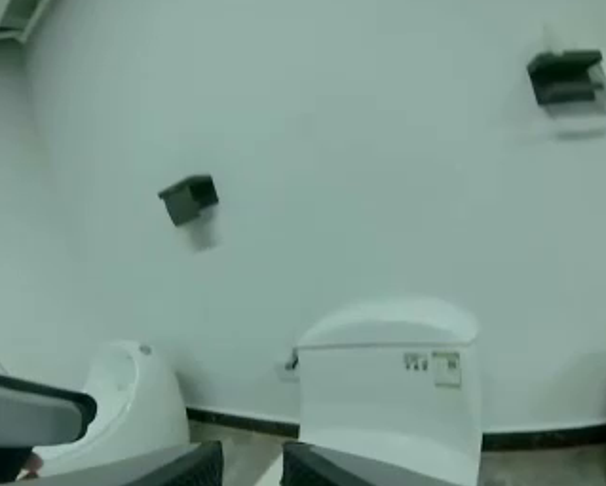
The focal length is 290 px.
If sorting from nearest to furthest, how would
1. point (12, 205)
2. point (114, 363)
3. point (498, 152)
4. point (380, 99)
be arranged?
point (498, 152), point (380, 99), point (114, 363), point (12, 205)

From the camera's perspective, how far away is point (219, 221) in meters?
1.012

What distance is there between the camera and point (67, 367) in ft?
4.012

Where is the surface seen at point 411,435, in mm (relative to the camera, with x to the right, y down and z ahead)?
(237, 382, 499)

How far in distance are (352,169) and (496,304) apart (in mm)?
551

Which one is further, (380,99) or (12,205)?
(12,205)

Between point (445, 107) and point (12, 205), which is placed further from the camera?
point (12, 205)

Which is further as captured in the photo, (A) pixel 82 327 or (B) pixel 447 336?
(A) pixel 82 327

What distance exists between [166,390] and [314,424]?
727 millimetres

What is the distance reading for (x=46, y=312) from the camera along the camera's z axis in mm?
1212

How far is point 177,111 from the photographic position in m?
0.989

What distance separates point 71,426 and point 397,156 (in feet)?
2.762

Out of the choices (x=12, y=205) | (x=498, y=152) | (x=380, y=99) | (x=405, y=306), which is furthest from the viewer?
(x=12, y=205)

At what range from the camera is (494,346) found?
0.749m

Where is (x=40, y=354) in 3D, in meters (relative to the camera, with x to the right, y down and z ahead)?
(-1.461, 0.581, 1.112)

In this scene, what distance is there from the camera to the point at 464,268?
2.488ft

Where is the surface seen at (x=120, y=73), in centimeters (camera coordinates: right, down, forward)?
(-76.7, -79.6, 105.3)

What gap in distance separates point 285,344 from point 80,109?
1.557m

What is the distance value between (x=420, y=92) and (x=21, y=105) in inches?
88.43

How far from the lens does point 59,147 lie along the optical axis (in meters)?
1.311

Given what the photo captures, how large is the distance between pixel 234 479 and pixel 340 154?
1270 millimetres

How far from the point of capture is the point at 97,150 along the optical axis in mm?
1189

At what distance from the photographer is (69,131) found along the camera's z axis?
1.255 m
